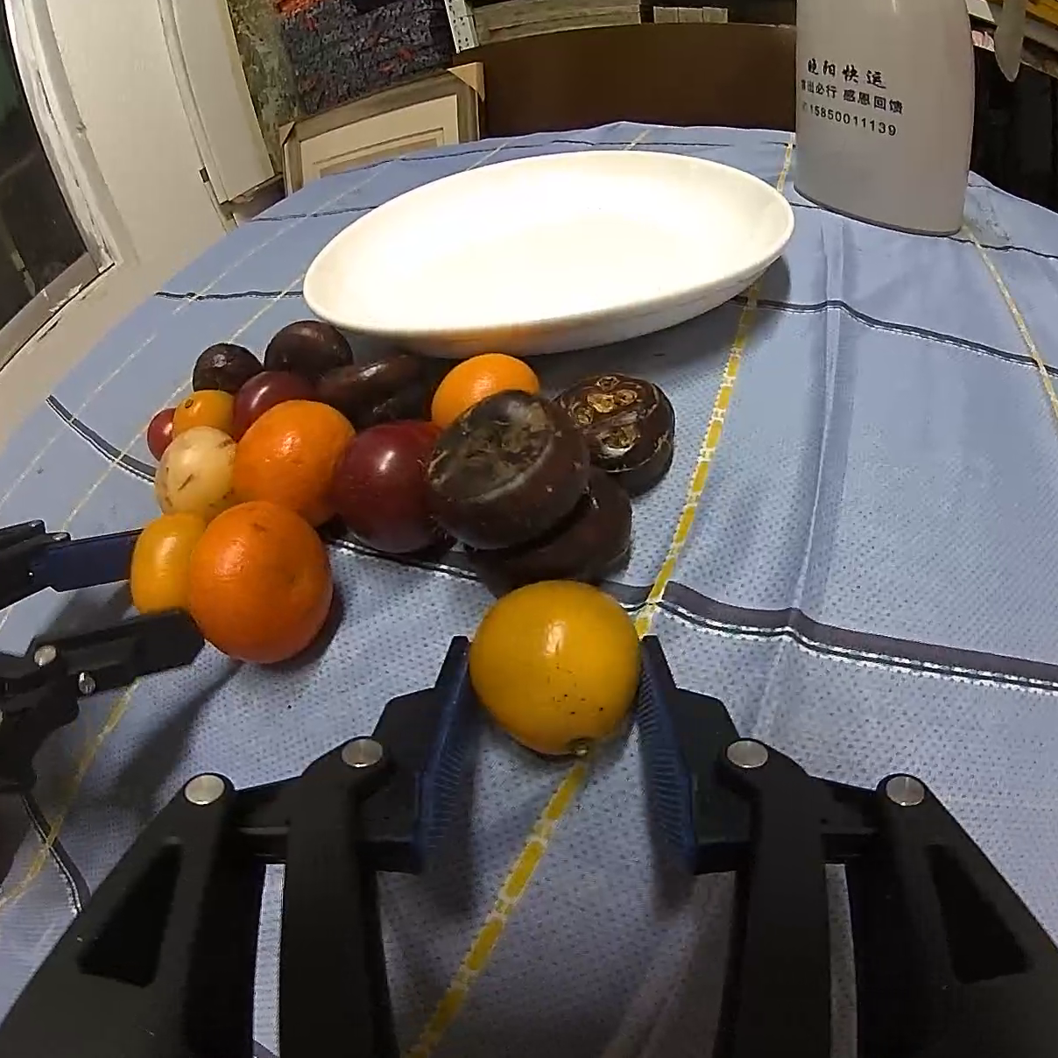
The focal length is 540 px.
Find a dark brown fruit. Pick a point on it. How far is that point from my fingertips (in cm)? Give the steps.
Where the fingertips would meet: pixel (562, 665), depth ≈ 12.9 cm
Dark brown fruit: pixel (507, 470), depth ≈ 12.1 cm
Forward = object depth - fingertip depth = 12.1 - 12.9 = -0.8 cm
Right of the fingertips ≈ -1.2 cm
Down from the fingertips ≈ -4.7 cm
Total distance = √(forward² + right² + down²) = √((-0.8)² + (-1.2)² + (-4.7)²) = 4.9 cm
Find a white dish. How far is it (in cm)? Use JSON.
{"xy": [570, 249], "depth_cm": 28.0}
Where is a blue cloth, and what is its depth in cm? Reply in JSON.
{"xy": [882, 593], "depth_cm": 12.9}
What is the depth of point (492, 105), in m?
0.964
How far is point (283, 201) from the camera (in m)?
0.567
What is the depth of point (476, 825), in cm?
10.9
